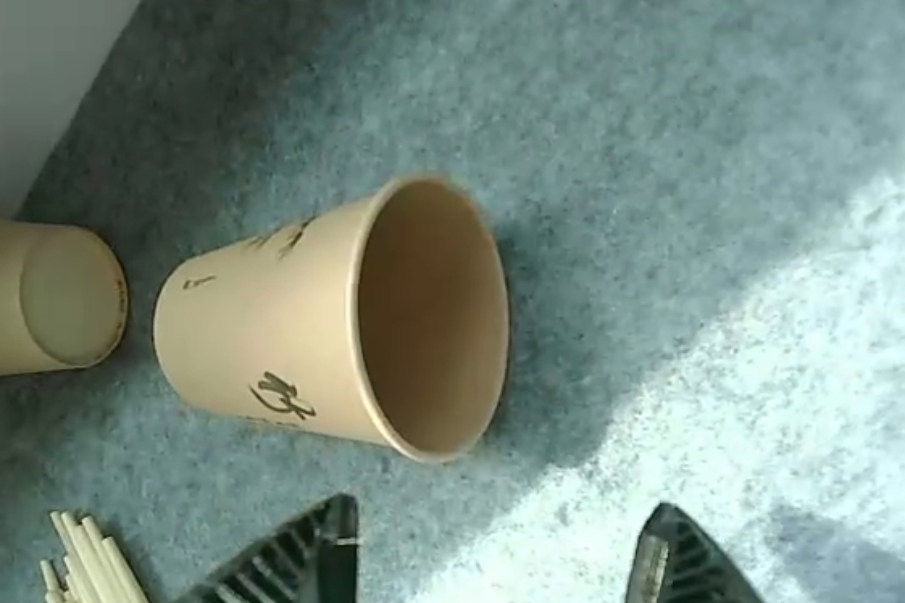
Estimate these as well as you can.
Query: Determine the length of the tan paper cup at pixel [350, 323]. Round it.
Result: 10cm
Query: Am I right that the tan paper cup at pixel [350, 323] is wider than 2cm?
Result: Yes
Query: What distance is the tan paper cup at pixel [350, 323] from the camera at? Round it.
Result: 16cm
